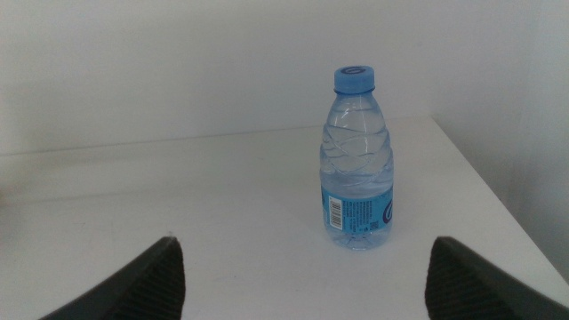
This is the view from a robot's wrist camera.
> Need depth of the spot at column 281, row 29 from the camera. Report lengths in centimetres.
Approximately 57.9 cm.
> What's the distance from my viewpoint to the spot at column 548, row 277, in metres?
0.329 m or so.
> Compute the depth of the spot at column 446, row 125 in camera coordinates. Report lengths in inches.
I'd estimate 25.6 in.
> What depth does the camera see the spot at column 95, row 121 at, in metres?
Estimated at 0.652 m.
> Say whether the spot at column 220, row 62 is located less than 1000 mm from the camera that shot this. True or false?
True.
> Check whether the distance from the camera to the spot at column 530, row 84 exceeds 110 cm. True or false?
False.
